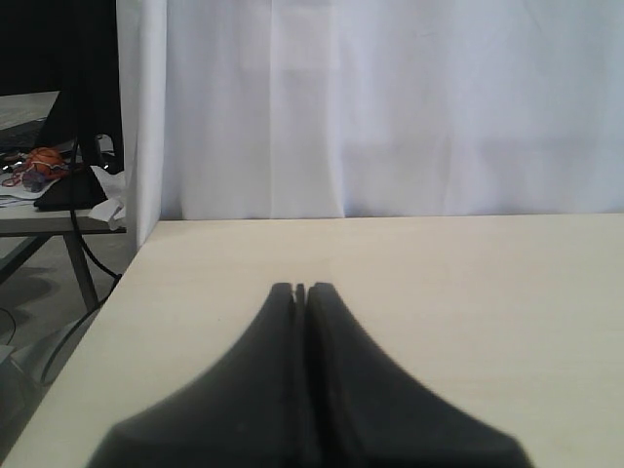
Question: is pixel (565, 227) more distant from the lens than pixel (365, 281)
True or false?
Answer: True

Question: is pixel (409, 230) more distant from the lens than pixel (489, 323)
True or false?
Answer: True

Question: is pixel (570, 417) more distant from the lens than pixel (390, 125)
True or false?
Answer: False

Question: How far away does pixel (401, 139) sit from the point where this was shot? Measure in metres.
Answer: 0.654 m

